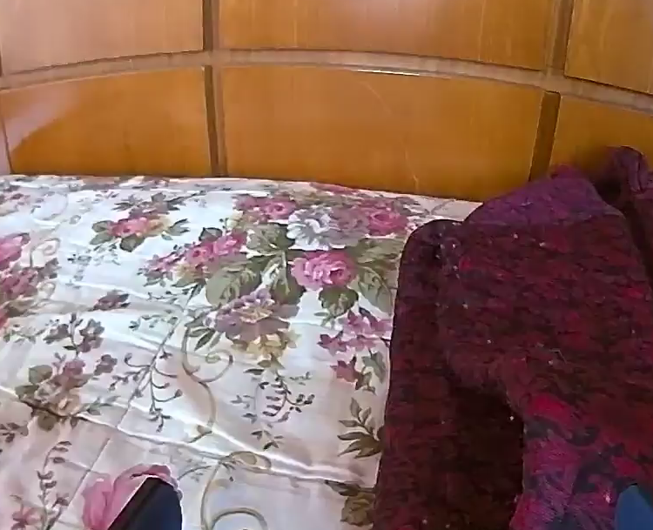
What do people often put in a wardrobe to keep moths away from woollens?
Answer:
Mothballs or cedar
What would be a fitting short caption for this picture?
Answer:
Bed with folded dark red blanket
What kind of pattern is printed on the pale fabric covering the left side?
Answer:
It has pink and purple flowers with green leaves and curling vines.
depth of point (133, 159)
(Unit: centimeters) Digits only.
Answer:
69.8
Seen from the camera, which is farther off, the floral bedspread near (50, 348) or point (573, 19)?
Answer:
point (573, 19)
Camera-to-point (350, 191) range (centimeters)? Digits only.
Answer:
57.9
Depth to point (615, 80), please. (Unit: centimeters) Digits only.
Answer:
49.2
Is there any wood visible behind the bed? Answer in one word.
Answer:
Yes
